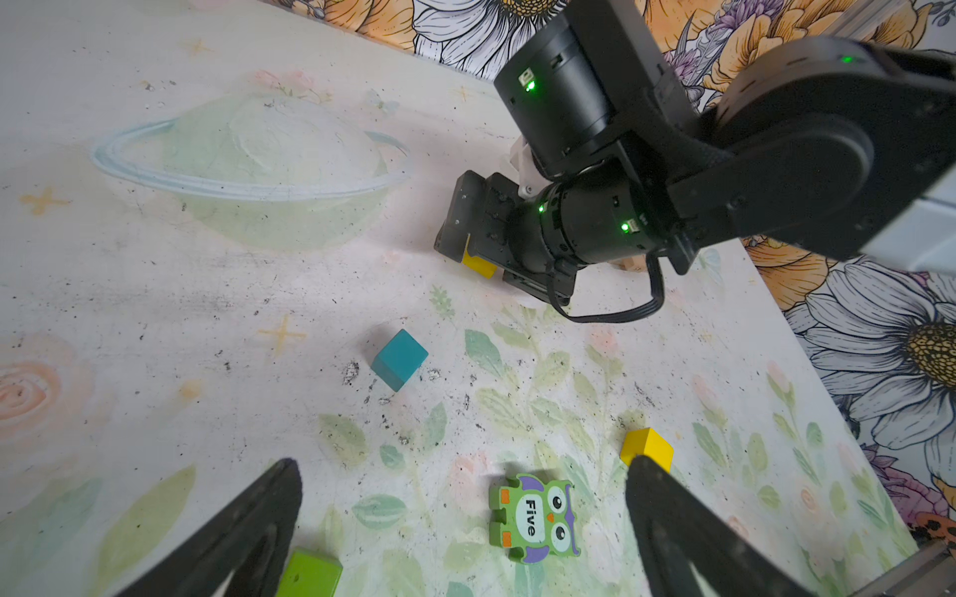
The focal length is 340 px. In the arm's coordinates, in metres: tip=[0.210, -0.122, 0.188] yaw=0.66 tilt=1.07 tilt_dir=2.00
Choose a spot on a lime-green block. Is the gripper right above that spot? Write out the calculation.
Lime-green block: pixel (310, 577)
Where the gripper would land: (364, 502)
Gap right in the image ≈ -0.029 m
Gap up in the image ≈ -0.034 m
Image right, in the arm's axes = (cos(yaw), sin(yaw)) = (cos(0.66), sin(0.66)) = (0.790, 0.613)
Image up, in the arm's axes = (-sin(yaw), cos(yaw)) = (-0.613, 0.790)
Move = gap right * image right + gap up * image up = -0.029 * (0.790, 0.613) + (-0.034) * (-0.613, 0.790) = (-0.002, -0.045) m
New position = tip + move = (0.210, -0.122) + (-0.002, -0.045) = (0.208, -0.167) m
Distance to move = sqrt((-0.002)^2 + (-0.045)^2) = 0.045 m
Lined up (within 0.02 m)? 0.045 >= 0.02, so no
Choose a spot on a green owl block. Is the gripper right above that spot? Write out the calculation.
Green owl block: pixel (533, 517)
Where the gripper would land: (364, 502)
Gap right in the image ≈ 0.124 m
Gap up in the image ≈ -0.010 m
Image right, in the arm's axes = (cos(yaw), sin(yaw)) = (cos(0.66), sin(0.66)) = (0.790, 0.613)
Image up, in the arm's axes = (-sin(yaw), cos(yaw)) = (-0.613, 0.790)
Move = gap right * image right + gap up * image up = 0.124 * (0.790, 0.613) + (-0.010) * (-0.613, 0.790) = (0.104, 0.068) m
New position = tip + move = (0.210, -0.122) + (0.104, 0.068) = (0.314, -0.054) m
Distance to move = sqrt(0.104^2 + 0.068^2) = 0.124 m
Lined up (within 0.02 m)? 0.124 >= 0.02, so no
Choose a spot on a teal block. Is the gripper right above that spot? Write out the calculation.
Teal block: pixel (400, 359)
Where the gripper would land: (364, 502)
Gap right in the image ≈ 0.009 m
Gap up in the image ≈ 0.088 m
Image right, in the arm's axes = (cos(yaw), sin(yaw)) = (cos(0.66), sin(0.66)) = (0.790, 0.613)
Image up, in the arm's axes = (-sin(yaw), cos(yaw)) = (-0.613, 0.790)
Move = gap right * image right + gap up * image up = 0.009 * (0.790, 0.613) + 0.088 * (-0.613, 0.790) = (-0.047, 0.075) m
New position = tip + move = (0.210, -0.122) + (-0.047, 0.075) = (0.163, -0.047) m
Distance to move = sqrt((-0.047)^2 + 0.075^2) = 0.089 m
Lined up (within 0.02 m)? 0.089 >= 0.02, so no
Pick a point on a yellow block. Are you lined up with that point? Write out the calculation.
Yellow block: pixel (642, 442)
Where the gripper would land: (364, 502)
Gap right in the image ≈ 0.250 m
Gap up in the image ≈ 0.044 m
Image right, in the arm's axes = (cos(yaw), sin(yaw)) = (cos(0.66), sin(0.66)) = (0.790, 0.613)
Image up, in the arm's axes = (-sin(yaw), cos(yaw)) = (-0.613, 0.790)
Move = gap right * image right + gap up * image up = 0.250 * (0.790, 0.613) + 0.044 * (-0.613, 0.790) = (0.171, 0.188) m
New position = tip + move = (0.210, -0.122) + (0.171, 0.188) = (0.381, 0.066) m
Distance to move = sqrt(0.171^2 + 0.188^2) = 0.254 m
Lined up (within 0.02 m)? 0.254 >= 0.02, so no
